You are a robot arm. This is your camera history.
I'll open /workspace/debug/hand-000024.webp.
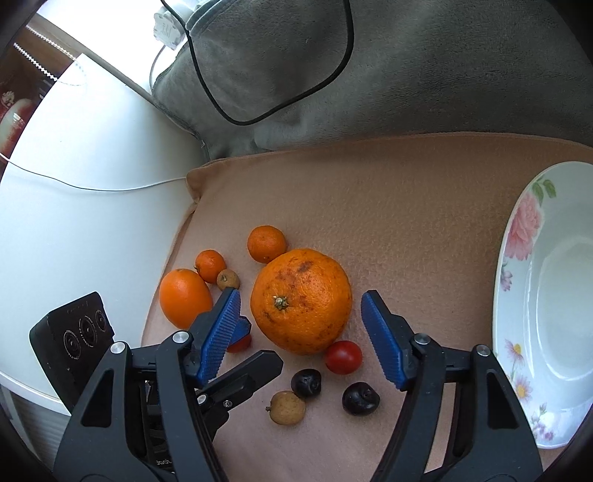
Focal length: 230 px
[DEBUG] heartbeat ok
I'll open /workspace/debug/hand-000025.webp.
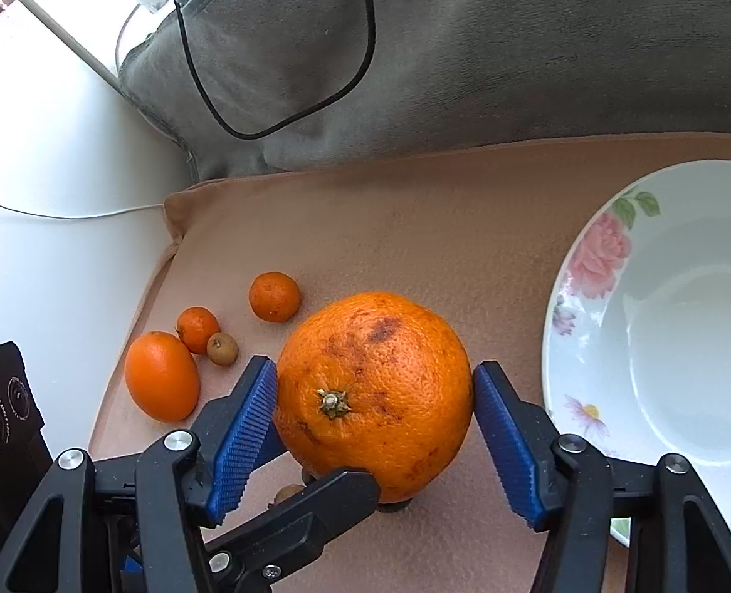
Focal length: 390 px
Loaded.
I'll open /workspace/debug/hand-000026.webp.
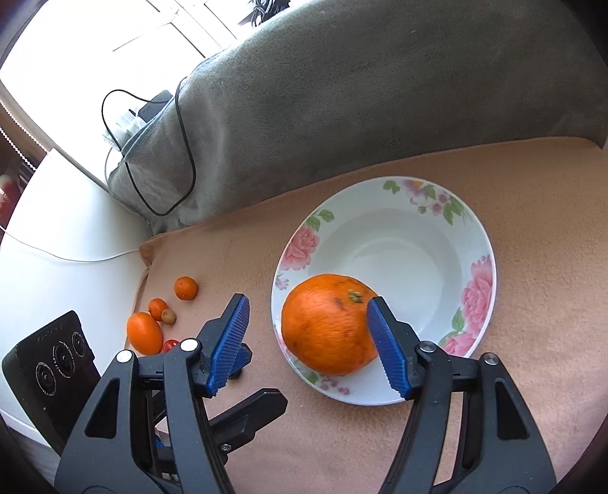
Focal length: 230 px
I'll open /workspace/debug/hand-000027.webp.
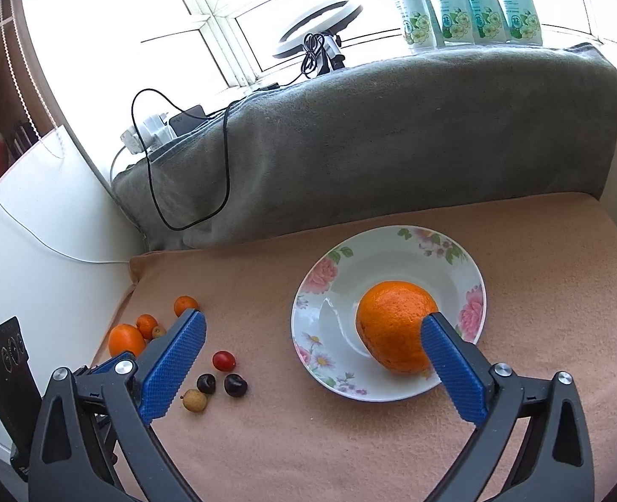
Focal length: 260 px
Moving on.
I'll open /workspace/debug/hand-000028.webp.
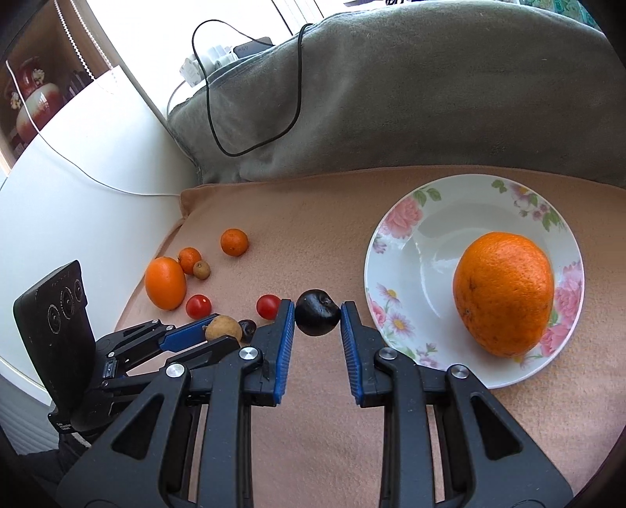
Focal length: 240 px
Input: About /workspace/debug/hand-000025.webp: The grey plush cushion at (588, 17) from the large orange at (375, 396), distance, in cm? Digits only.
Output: 17.3
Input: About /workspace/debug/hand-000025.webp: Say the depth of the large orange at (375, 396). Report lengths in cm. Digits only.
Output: 10.7
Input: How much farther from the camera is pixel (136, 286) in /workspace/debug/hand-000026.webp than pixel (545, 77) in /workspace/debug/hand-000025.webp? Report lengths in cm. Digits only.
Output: 27.6
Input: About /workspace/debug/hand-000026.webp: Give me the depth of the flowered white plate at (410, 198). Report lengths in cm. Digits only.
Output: 17.8
